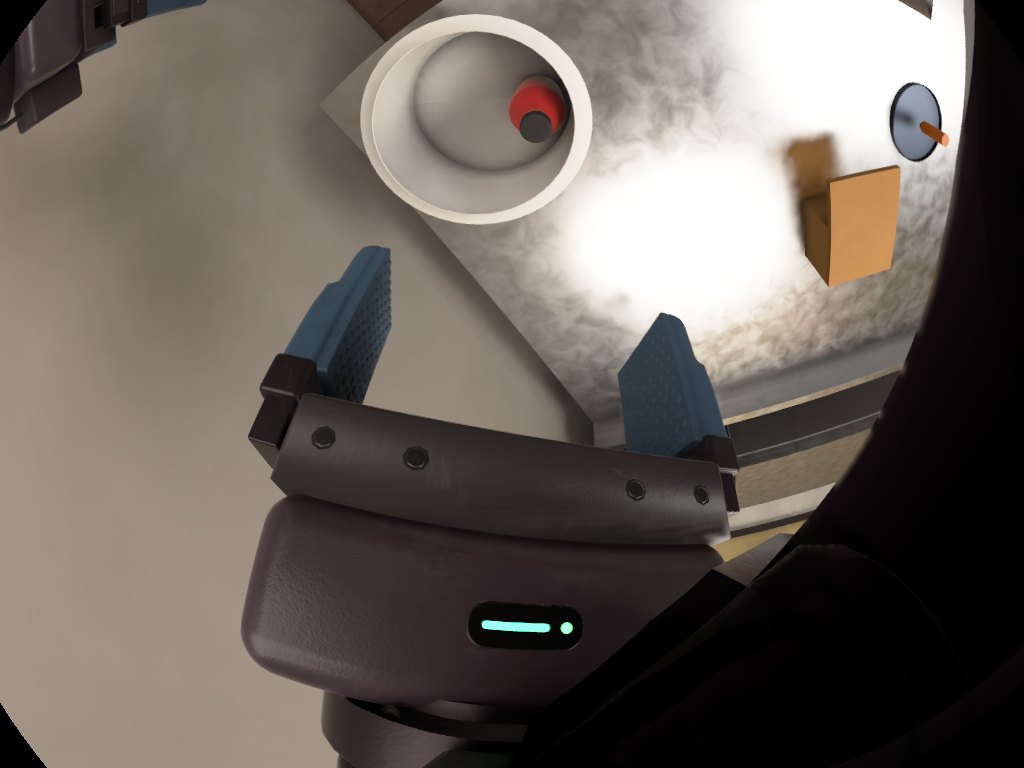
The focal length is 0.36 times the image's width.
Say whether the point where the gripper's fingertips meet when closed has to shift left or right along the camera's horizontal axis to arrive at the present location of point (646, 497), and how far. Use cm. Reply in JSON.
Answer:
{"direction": "right", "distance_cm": 2.4}

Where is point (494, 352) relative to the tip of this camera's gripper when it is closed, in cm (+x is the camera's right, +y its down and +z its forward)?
(-5.1, -6.2, 86.7)

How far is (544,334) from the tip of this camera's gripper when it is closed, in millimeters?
763

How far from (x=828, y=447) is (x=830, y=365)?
82.4 centimetres

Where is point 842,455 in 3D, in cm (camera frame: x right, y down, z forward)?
(176.5, 38.2, 134.7)

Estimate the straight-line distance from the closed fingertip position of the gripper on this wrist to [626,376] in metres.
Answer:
0.049

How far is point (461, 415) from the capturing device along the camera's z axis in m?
0.795

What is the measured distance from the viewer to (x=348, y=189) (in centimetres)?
63.7

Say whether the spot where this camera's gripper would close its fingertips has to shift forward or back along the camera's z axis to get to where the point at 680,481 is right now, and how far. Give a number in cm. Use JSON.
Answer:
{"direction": "back", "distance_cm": 5.7}

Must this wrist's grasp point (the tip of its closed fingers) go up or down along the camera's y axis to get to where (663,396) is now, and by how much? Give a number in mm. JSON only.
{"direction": "down", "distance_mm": 28}

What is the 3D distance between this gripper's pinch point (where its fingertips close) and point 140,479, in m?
0.444

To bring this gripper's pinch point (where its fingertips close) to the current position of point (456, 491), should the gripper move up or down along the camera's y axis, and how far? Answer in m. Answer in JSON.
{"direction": "down", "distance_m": 0.043}

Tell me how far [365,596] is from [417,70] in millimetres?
628

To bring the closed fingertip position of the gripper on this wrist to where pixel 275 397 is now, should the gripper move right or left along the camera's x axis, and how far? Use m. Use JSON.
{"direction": "left", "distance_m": 0.055}

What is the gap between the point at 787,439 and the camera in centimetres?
136.7

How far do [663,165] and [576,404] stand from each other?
3.480 ft

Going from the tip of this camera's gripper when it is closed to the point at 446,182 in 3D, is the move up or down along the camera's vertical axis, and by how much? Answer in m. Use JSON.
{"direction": "up", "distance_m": 0.290}

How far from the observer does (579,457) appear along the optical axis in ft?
0.230

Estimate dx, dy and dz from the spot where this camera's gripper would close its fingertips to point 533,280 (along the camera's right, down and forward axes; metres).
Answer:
(0.043, -0.196, 0.622)

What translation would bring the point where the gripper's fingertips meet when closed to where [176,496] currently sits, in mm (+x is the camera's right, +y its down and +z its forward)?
(-384, 152, 145)
